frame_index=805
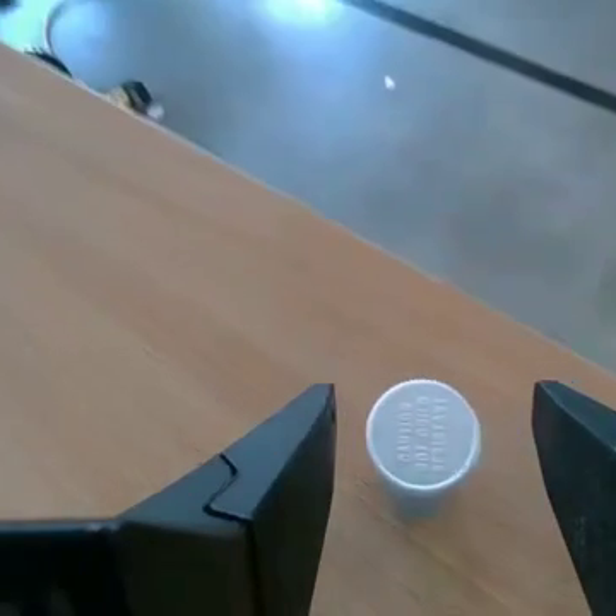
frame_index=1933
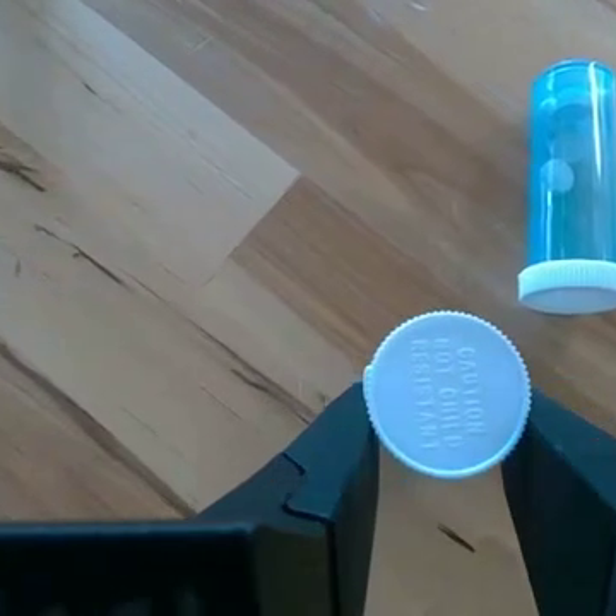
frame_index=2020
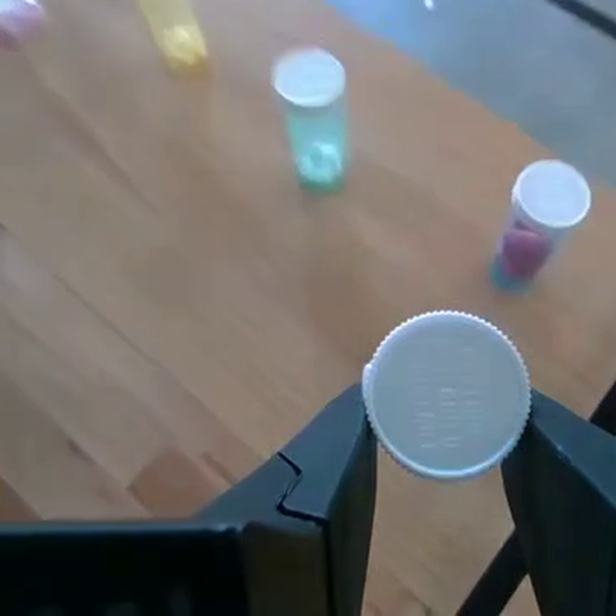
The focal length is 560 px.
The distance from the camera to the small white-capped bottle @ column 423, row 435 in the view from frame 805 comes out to 13 centimeters.
